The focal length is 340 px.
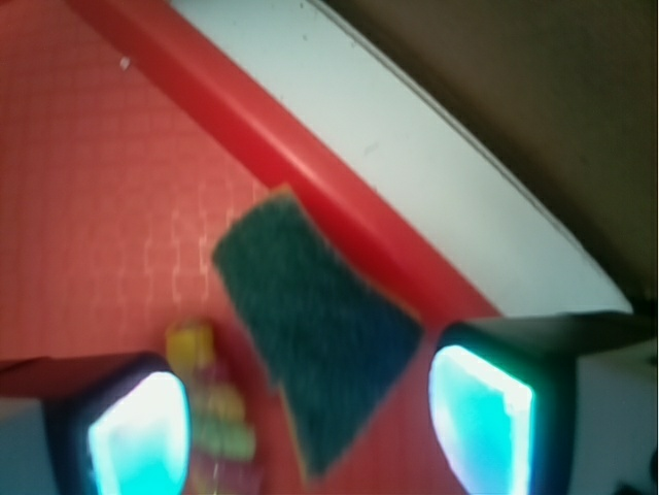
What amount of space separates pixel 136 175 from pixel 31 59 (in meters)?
0.05

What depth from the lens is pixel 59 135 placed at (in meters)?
0.09

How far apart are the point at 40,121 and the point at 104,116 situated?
0.02 meters

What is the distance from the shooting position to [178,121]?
93 mm

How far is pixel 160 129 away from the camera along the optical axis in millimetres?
92

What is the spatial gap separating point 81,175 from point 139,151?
17mm

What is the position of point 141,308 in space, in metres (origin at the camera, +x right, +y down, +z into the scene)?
(-0.045, 0.015, 0.088)

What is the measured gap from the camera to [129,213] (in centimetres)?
8.9

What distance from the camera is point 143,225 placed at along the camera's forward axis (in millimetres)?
89

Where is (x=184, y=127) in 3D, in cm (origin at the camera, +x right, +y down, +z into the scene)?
(-3.6, -3.5, 9.3)

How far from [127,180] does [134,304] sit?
0.109 ft

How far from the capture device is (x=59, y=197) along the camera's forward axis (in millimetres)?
87

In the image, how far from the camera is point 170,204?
91 mm

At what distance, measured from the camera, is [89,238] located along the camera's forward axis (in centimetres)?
8.7

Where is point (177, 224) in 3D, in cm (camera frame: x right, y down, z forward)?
(-3.6, -0.8, 9.1)

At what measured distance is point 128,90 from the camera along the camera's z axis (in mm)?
91

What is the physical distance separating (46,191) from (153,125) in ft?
0.11
